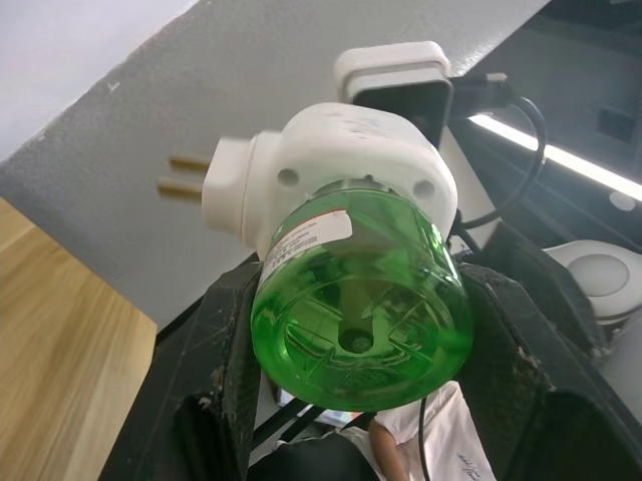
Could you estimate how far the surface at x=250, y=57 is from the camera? It's about 617 millimeters away.
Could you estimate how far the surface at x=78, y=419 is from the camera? It's about 317 millimeters away.
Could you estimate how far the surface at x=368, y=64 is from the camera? It's about 147 millimeters away.
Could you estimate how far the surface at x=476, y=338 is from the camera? It's about 77 millimeters away.
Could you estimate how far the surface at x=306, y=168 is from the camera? It's about 113 millimeters away.
